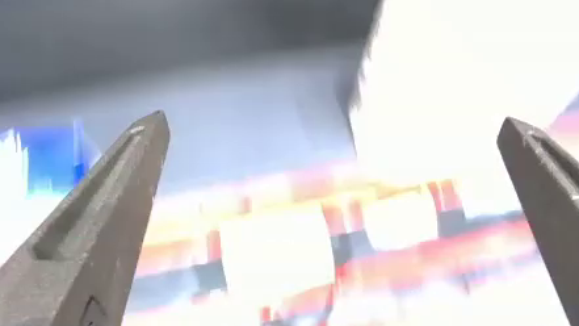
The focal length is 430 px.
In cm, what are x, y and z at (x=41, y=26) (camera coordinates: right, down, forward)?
(-25.3, -13.9, 44.4)

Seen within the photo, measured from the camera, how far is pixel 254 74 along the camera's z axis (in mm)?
427

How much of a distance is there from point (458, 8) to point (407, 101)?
3.12 inches

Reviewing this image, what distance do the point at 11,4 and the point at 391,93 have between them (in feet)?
1.348

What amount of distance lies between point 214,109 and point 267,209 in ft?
0.355

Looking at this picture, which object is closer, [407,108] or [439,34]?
[439,34]

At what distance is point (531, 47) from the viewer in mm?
256

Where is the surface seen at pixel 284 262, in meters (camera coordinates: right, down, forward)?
(-0.004, 0.084, 0.371)

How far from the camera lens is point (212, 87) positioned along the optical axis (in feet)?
1.369

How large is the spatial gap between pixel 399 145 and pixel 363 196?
6.4cm

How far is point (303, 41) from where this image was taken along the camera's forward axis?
1.477 feet

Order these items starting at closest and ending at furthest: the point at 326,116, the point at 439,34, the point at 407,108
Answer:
the point at 439,34, the point at 407,108, the point at 326,116

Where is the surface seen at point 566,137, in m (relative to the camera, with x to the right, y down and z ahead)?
(0.268, -0.025, 0.407)

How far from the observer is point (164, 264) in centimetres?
36.7

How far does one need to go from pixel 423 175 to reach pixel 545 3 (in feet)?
0.614

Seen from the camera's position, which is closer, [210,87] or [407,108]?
[407,108]

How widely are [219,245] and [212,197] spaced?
0.136ft

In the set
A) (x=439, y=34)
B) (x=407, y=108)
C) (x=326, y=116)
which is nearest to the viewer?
(x=439, y=34)

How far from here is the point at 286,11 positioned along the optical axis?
18.42 inches

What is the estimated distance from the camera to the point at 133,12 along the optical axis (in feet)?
1.501

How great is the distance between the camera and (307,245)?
0.375 metres

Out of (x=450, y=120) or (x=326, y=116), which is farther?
(x=326, y=116)

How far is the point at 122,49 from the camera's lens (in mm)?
435
